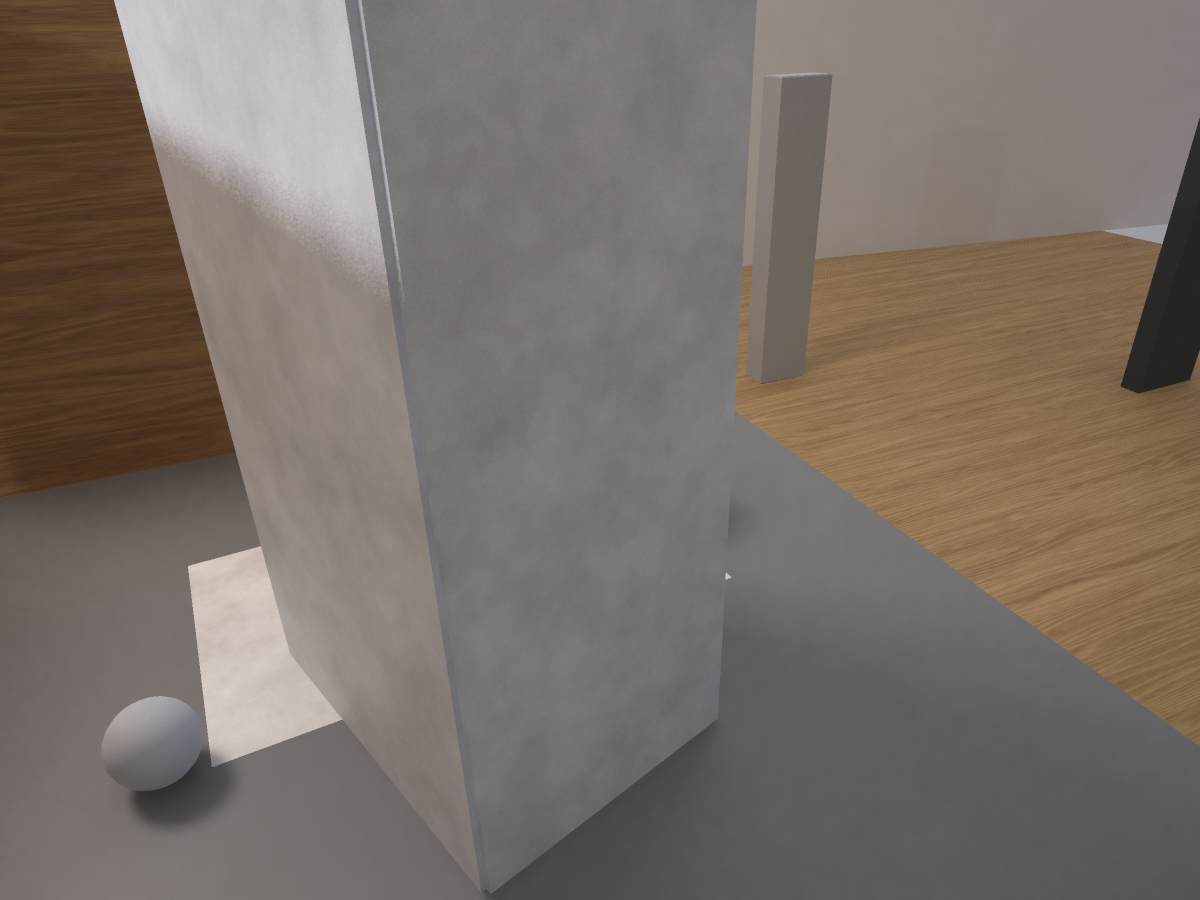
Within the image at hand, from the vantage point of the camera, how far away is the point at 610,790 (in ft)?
1.64

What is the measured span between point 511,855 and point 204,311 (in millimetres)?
364

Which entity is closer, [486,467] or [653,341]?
[486,467]

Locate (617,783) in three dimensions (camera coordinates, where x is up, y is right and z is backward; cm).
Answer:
(-20.6, 1.1, -50.1)

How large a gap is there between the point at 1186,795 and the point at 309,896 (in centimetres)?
52.3

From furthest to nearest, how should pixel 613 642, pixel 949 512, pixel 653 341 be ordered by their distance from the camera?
pixel 949 512
pixel 613 642
pixel 653 341

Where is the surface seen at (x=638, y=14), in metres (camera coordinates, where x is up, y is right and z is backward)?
(0.170, 0.015, -0.318)

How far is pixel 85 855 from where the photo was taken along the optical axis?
1.576ft

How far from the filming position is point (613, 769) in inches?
19.39

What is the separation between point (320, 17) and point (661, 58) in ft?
0.45

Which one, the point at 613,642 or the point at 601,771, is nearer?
the point at 613,642

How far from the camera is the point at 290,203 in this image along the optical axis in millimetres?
334

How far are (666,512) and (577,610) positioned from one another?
0.07m

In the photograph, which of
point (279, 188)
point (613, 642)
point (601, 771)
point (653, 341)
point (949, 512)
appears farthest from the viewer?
point (949, 512)

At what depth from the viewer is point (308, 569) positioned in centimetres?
50.4

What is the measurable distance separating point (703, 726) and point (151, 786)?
1.150 feet

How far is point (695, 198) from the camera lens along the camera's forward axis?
37.4 centimetres

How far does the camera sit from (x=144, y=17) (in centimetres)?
39.5

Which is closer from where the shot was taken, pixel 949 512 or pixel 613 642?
pixel 613 642

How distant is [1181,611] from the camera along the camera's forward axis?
177.5 centimetres

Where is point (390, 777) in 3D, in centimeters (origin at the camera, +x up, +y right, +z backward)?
(-21.0, -13.4, -52.0)

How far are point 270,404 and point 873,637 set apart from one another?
0.47 meters

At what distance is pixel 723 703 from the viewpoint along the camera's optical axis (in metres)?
0.57
